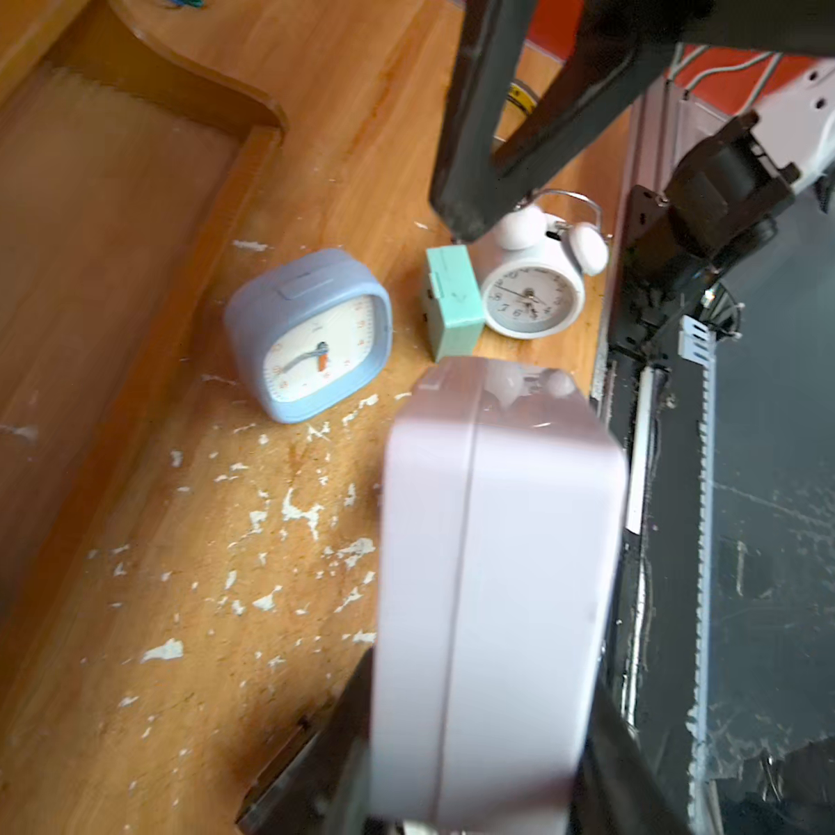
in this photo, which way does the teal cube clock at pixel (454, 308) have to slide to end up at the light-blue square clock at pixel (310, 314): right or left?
left
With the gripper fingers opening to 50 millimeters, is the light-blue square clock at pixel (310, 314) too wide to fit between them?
yes
